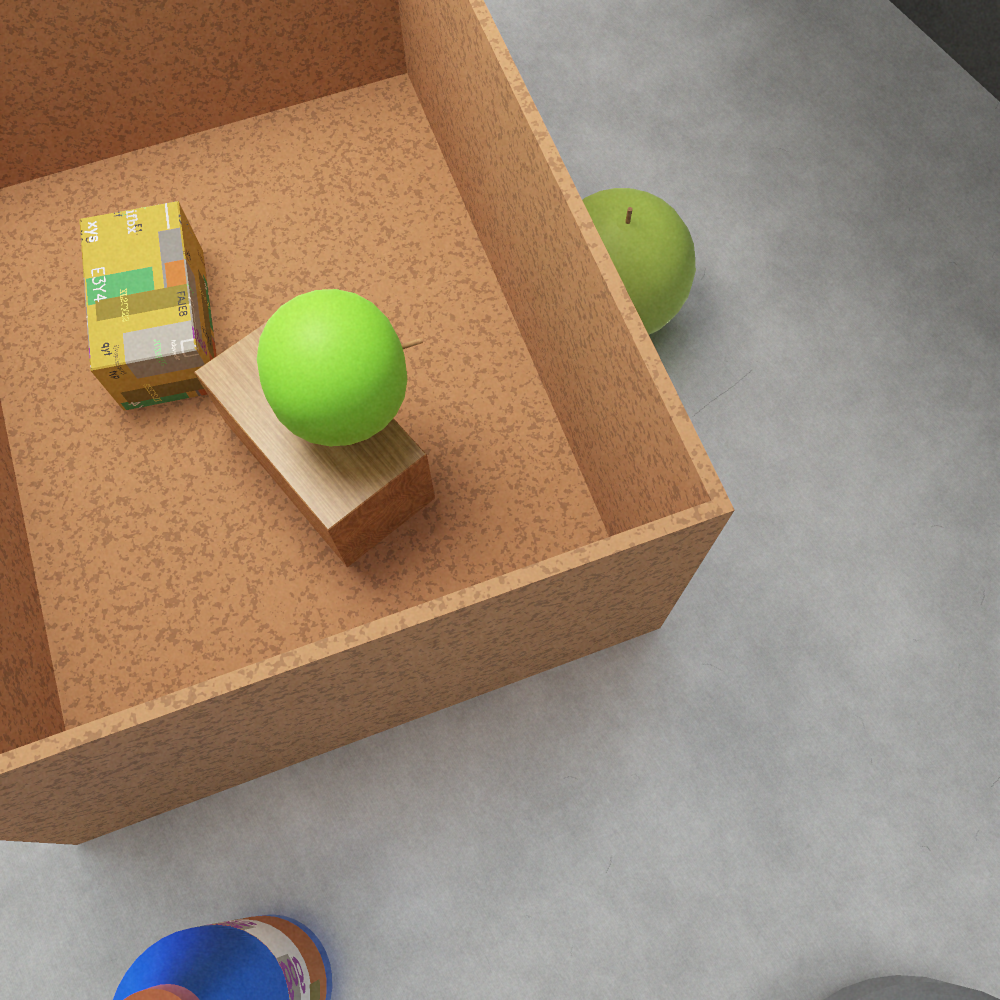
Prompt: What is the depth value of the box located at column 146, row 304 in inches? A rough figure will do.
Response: 20 inches

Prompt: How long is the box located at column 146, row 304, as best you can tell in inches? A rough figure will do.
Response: 4 inches

